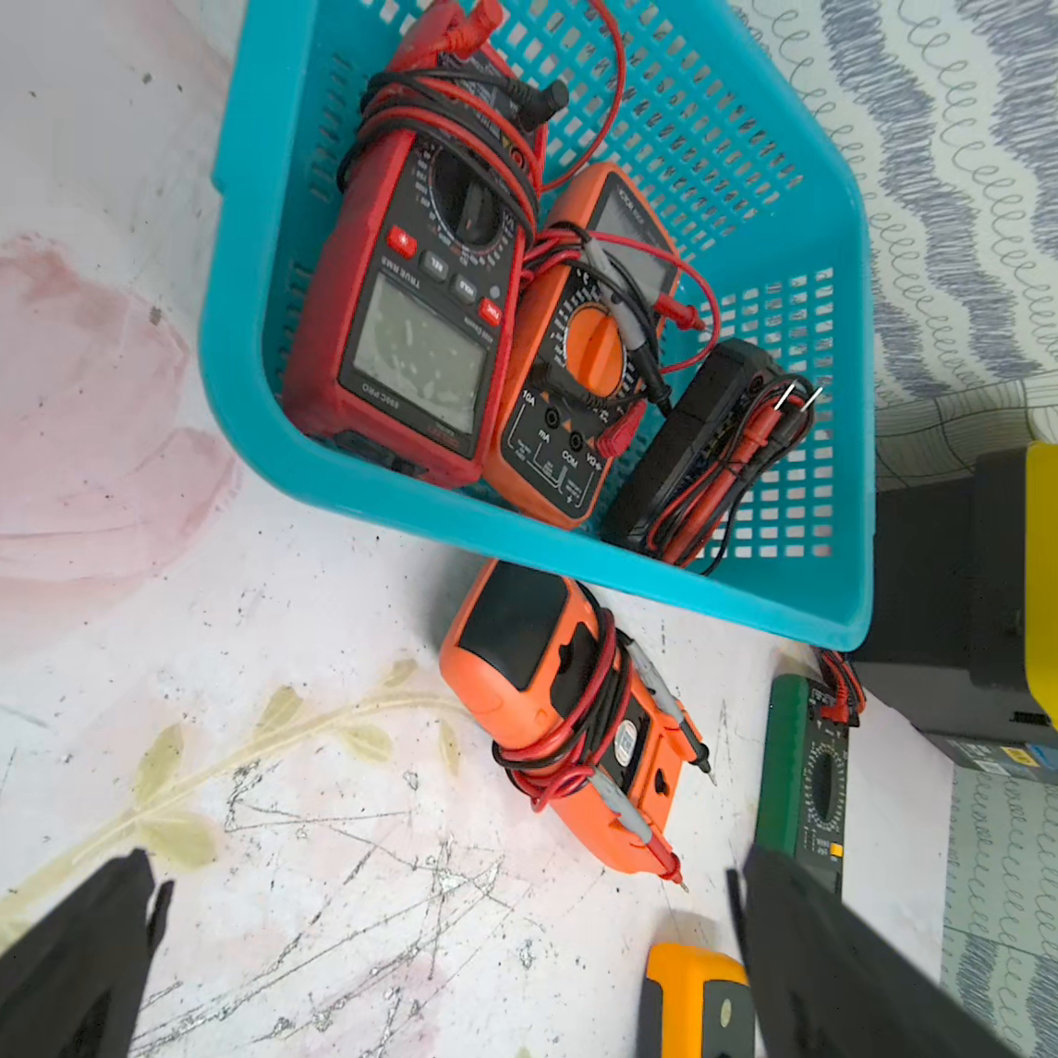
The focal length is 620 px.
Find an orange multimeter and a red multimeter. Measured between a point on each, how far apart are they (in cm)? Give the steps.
Orange multimeter: pixel (554, 679), depth ≈ 27.0 cm
Red multimeter: pixel (400, 352), depth ≈ 23.0 cm
Gap in the image plane ≈ 13.7 cm
Depth gap = 27.0 - 23.0 = 4.0 cm
Distance = √(gap in the image plane² + depth gap²) = √(13.7² + 4.0²) = 14.3 cm
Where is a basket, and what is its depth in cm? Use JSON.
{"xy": [739, 171], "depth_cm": 35.5}
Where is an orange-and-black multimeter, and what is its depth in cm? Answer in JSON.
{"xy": [566, 383], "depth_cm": 28.4}
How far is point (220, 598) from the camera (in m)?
0.236
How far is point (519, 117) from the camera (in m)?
0.262
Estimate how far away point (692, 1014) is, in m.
0.329
